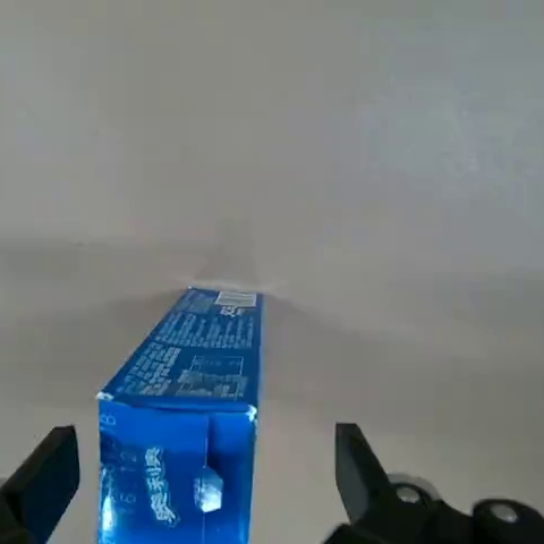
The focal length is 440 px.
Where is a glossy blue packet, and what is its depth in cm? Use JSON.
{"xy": [177, 464], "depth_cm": 14.2}
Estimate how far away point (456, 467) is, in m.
0.329
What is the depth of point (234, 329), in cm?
22.2
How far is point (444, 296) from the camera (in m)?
0.306
